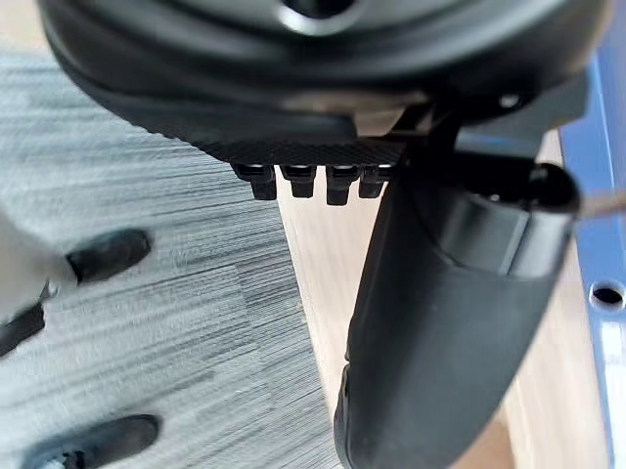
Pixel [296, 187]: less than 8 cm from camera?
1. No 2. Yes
1
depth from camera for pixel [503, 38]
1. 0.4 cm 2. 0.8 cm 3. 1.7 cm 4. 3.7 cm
4
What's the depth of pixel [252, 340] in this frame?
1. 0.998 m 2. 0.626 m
2
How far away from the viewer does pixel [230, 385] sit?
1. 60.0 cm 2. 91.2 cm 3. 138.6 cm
1
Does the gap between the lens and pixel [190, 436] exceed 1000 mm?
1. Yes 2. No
2
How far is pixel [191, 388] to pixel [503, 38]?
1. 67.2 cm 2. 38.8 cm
1
